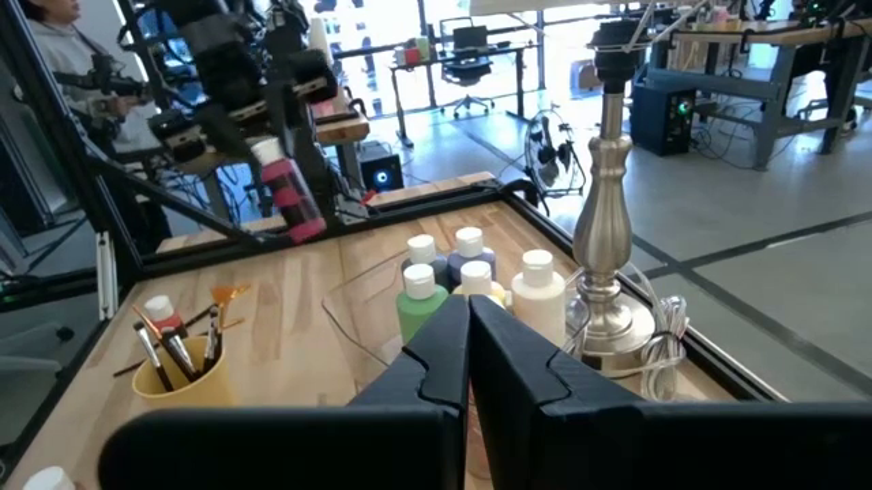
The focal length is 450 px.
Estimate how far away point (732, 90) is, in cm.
283.6
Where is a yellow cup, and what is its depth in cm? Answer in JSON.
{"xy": [207, 392], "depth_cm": 40.6}
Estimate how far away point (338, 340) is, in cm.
58.8
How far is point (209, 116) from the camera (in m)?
0.424
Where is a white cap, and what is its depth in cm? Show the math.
Position in the image: (418, 278)
Opposite edges: (418, 264), (418, 298)
Apparent size = 298 − 264 = 34 px
Actual size ≈ 3.0 cm
Depth = focal length × actual size / apparent size = 450 × 3.0 / 34 = 39.7 cm
